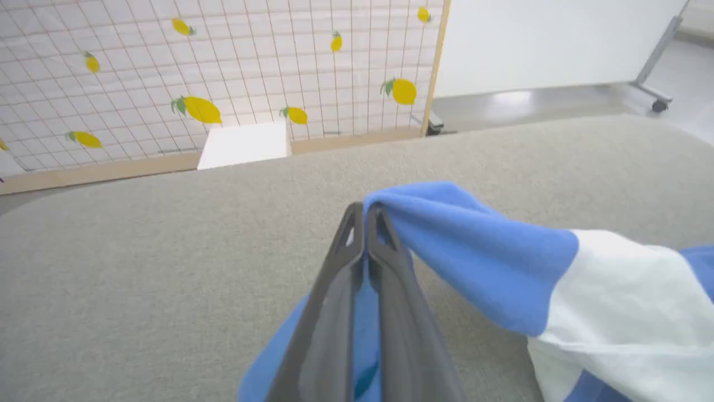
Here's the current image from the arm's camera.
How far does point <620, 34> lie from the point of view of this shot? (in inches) 40.8 inches
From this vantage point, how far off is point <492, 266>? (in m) 0.117 meters
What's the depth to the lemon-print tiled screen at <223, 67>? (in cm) 68.2 centimeters
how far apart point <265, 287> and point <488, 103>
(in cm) 120.9 centimeters
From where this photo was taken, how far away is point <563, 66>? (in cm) 108.7 centimeters
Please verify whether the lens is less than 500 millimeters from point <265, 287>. yes
